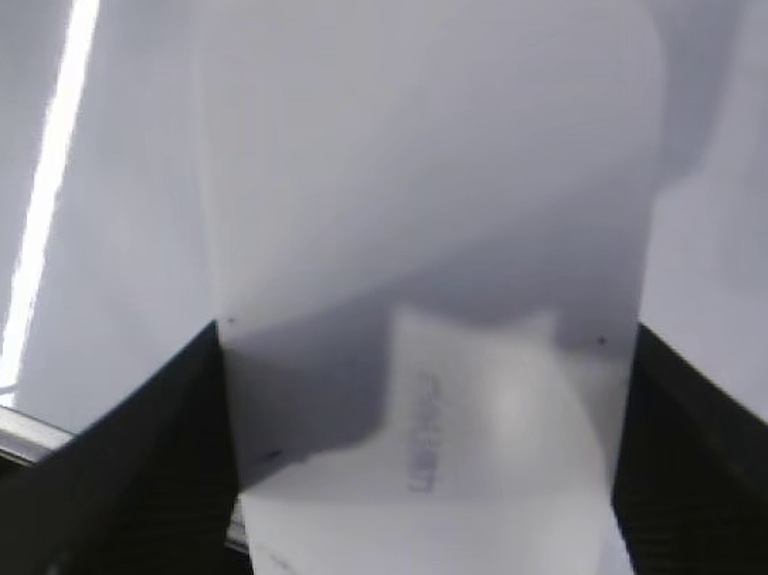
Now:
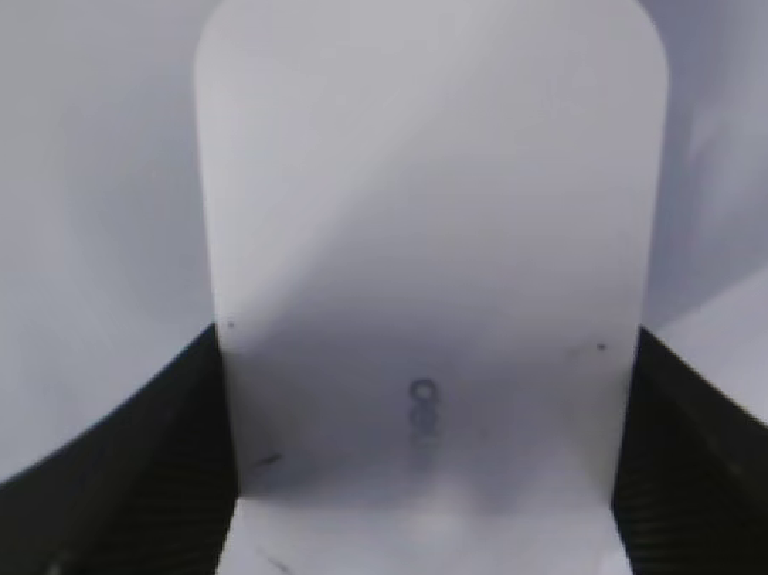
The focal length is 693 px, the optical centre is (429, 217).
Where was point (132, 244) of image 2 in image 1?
out of view
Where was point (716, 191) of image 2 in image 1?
out of view
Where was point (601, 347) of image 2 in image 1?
moved
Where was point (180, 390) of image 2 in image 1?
on the gripper
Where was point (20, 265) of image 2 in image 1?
out of view
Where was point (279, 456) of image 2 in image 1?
moved
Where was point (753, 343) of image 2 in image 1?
out of view
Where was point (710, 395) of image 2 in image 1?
on the gripper
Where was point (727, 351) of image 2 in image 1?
out of view
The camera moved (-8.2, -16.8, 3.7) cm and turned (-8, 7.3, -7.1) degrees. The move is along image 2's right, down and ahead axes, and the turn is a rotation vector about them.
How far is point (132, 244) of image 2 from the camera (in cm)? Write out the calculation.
Same point in image 1: out of view, so can't triangulate
Depth by eye ≈ 13.6 cm
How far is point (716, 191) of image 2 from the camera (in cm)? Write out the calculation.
Same point in image 1: out of view, so can't triangulate
Depth by eye ≈ 12.3 cm
